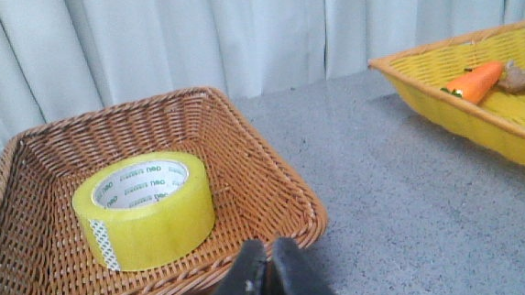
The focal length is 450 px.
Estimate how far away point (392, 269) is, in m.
0.346
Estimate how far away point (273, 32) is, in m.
0.655
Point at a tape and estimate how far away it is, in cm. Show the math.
Position in the image: (145, 211)
Edge pixels: (84, 236), (208, 185)
Size in the image = √((208 - 84)² + (236 - 185)²) = 134 px
Physical size ≈ 10.4 cm
Depth = focal length × physical size / size in the image = 450 × 10.4 / 134 = 34.9 cm
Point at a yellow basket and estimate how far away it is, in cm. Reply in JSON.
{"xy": [515, 125], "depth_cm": 38.0}
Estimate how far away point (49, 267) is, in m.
0.381
